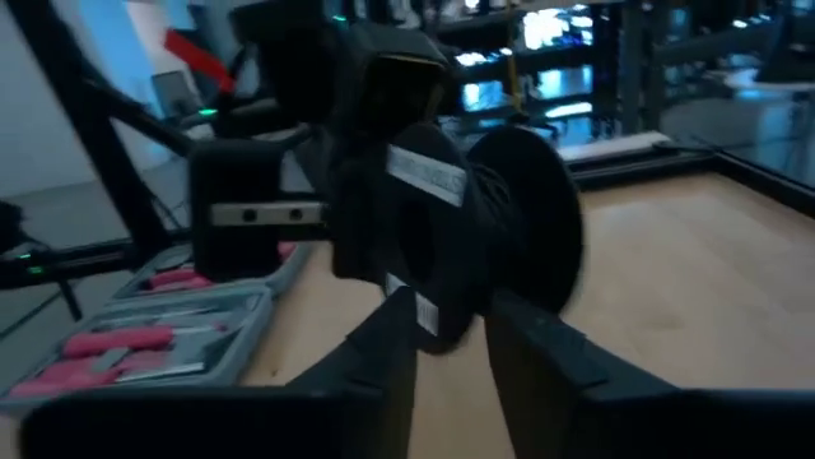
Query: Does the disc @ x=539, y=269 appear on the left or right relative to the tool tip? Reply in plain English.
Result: Relative to my fingers, the disc @ x=539, y=269 is on my right.
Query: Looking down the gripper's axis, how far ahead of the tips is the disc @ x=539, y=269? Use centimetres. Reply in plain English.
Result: The remaining forward travel before the fingers are even with the disc @ x=539, y=269 is 1.0 cm.
